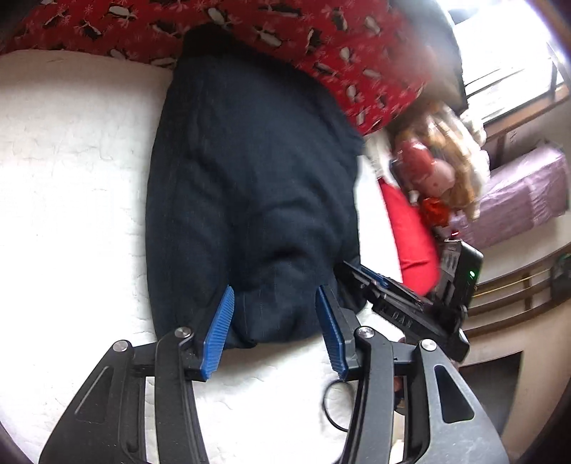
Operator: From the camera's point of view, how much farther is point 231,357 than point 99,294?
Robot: 6.0 centimetres
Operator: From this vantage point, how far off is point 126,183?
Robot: 14.5 centimetres
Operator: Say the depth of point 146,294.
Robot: 14.0 centimetres
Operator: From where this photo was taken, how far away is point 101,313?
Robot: 11.3 centimetres
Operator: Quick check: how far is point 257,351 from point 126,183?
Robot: 19.3 centimetres
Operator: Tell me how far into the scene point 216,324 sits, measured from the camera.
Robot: 8.3 centimetres
